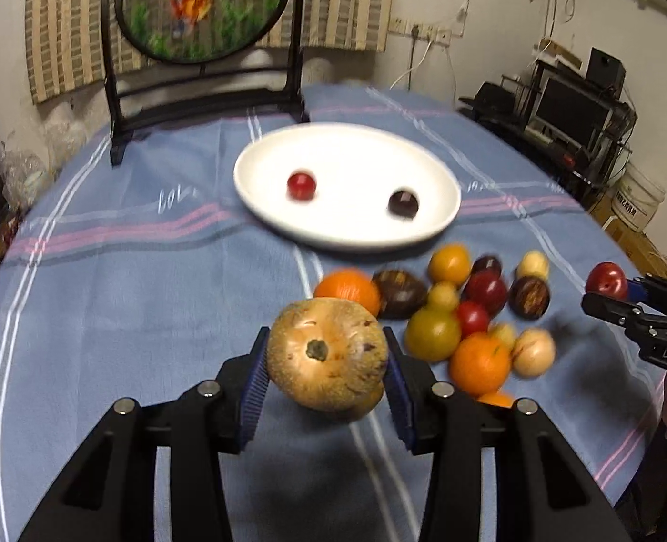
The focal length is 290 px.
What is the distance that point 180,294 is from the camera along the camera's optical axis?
0.21 m

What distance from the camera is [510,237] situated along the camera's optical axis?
30.5 centimetres

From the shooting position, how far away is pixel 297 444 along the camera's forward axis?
0.15m

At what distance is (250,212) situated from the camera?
276 millimetres

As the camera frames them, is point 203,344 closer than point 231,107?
Yes

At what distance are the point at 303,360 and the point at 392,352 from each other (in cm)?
3.1

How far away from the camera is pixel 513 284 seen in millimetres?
236

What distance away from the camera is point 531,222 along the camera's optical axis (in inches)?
12.97

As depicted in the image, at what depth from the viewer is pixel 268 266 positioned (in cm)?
24.0

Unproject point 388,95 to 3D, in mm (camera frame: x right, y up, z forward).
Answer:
(137, 426, 617)

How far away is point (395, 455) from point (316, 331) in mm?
114

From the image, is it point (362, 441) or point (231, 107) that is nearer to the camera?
point (362, 441)

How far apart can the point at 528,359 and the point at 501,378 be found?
38 millimetres

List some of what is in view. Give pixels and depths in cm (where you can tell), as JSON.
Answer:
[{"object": "white oval plate", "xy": [277, 205]}, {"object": "blue striped tablecloth", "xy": [134, 290], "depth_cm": 20.6}]

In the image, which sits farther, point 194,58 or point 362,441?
point 194,58

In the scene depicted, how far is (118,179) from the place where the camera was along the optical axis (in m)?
0.32

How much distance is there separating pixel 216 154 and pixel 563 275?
1.590ft

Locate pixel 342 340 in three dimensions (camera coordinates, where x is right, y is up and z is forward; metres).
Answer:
(0.003, -0.024, 0.097)
